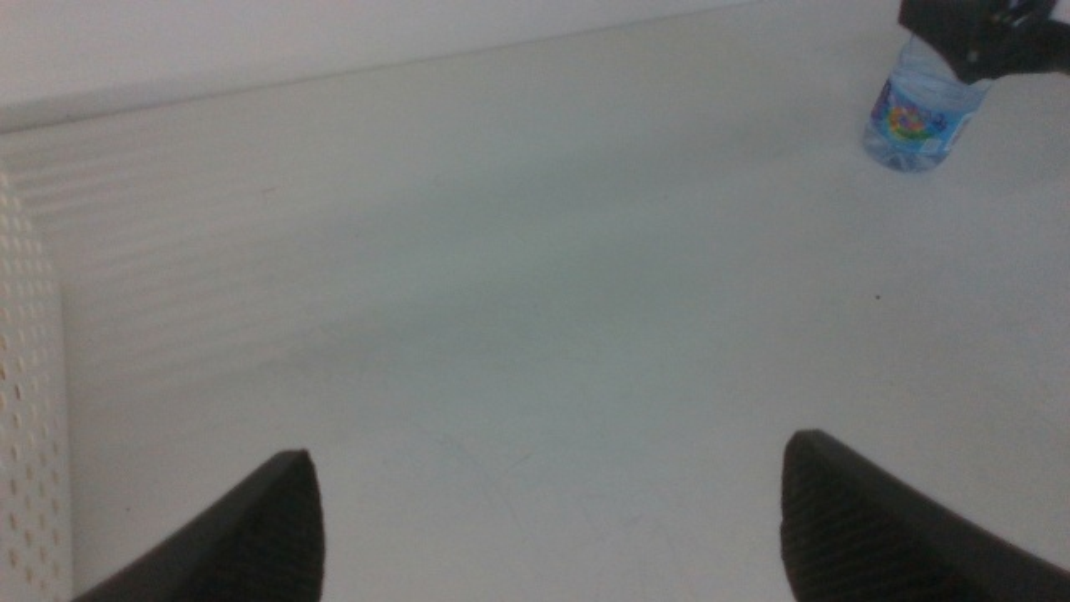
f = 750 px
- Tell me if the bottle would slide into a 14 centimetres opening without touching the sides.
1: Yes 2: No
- 1: Yes
